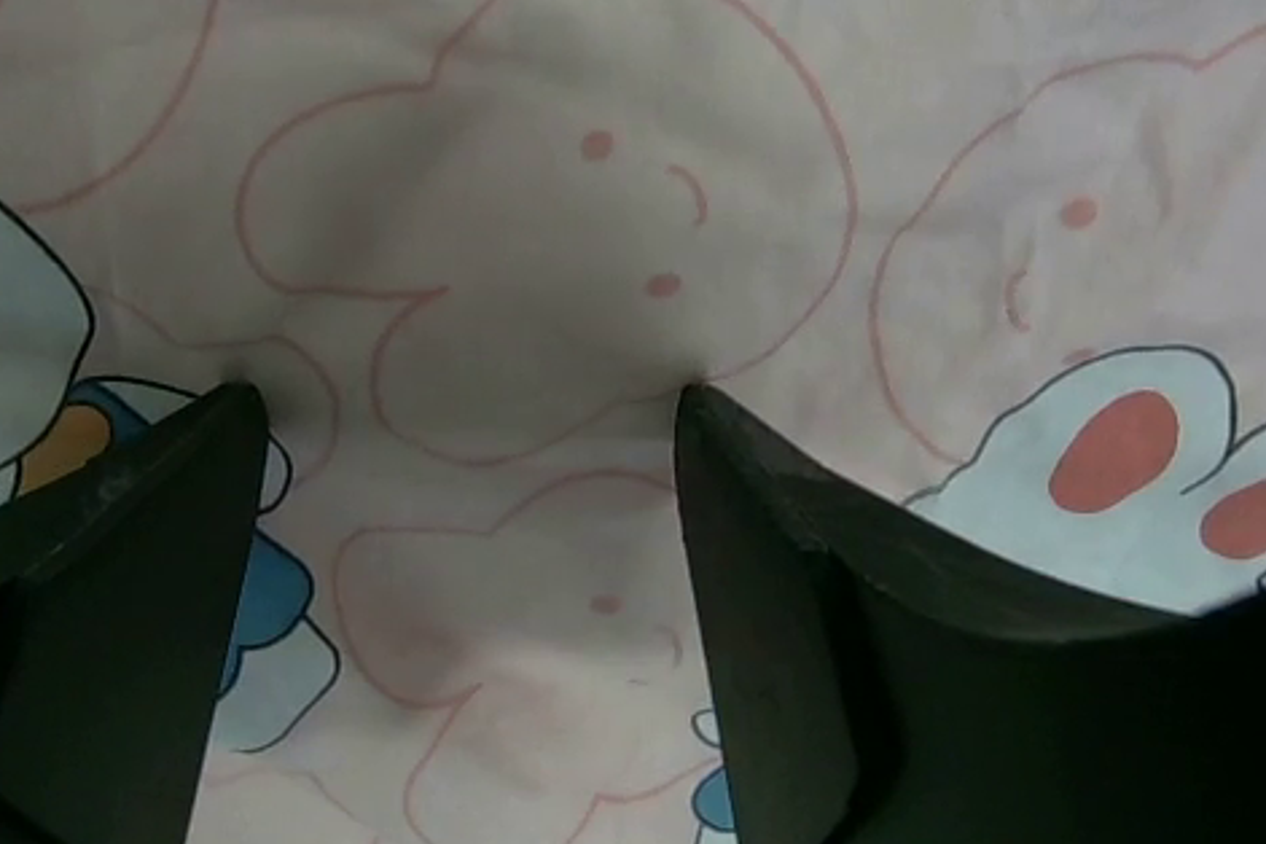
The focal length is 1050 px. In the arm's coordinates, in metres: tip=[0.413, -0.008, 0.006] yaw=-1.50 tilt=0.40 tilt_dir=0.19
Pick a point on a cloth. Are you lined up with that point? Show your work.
Cloth: at (471, 38)
Spot straight below the gripper: (463, 404)
Offset right in the picture ≈ 0.004 m
Offset up in the picture ≈ 0.053 m
Picture right, in the arm's axes = (cos(yaw), sin(yaw)) = (cos(-1.50), sin(-1.50)) = (0.071, -0.997)
Picture up, in the arm's axes = (-sin(yaw), cos(yaw)) = (0.997, 0.071)
Move = offset right × picture right + offset up × picture up = 0.004 × (0.071, -0.997) + 0.053 × (0.997, 0.071) = (0.053, 0.000) m
Goal = tip + move = (0.413, -0.008) + (0.053, 0.000) = (0.466, -0.008) m
Distance to move = √(0.053² + 0.000²) = 0.053 m
Lined up (within 0.02 m)? 0.053 ≥ 0.02, so no
